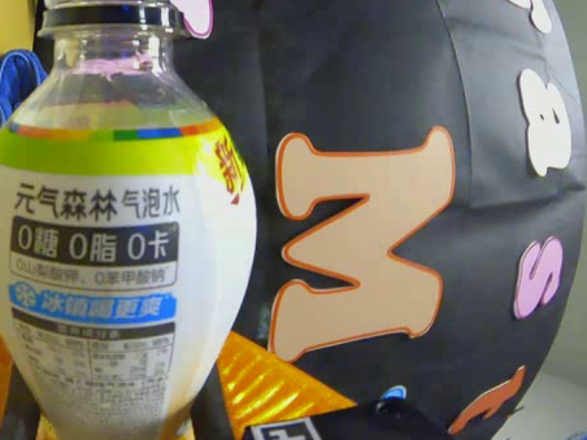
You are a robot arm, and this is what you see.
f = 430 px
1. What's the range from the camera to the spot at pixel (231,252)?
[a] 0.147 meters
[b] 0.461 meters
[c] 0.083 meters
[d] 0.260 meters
[c] 0.083 meters
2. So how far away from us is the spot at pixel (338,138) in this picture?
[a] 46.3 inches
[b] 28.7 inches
[b] 28.7 inches
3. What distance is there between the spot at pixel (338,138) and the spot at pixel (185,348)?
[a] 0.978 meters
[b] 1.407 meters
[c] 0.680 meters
[c] 0.680 meters
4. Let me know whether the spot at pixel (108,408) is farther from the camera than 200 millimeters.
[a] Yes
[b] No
[b] No
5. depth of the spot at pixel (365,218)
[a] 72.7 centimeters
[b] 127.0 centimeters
[a] 72.7 centimeters
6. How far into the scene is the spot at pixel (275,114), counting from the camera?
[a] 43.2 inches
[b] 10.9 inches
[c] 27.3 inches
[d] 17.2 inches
[c] 27.3 inches
